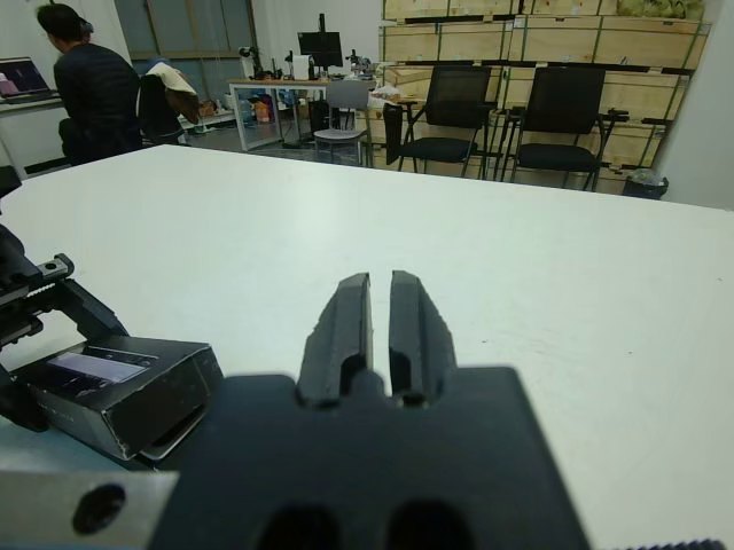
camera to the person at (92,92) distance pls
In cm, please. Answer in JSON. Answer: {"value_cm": 173.4}
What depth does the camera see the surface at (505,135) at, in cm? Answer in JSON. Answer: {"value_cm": 240.7}
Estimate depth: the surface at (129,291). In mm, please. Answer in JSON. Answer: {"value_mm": 310}
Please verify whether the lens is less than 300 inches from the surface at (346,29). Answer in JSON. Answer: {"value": true}
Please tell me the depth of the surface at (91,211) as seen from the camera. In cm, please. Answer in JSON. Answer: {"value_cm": 47.8}
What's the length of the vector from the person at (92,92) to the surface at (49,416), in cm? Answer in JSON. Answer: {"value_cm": 232.6}
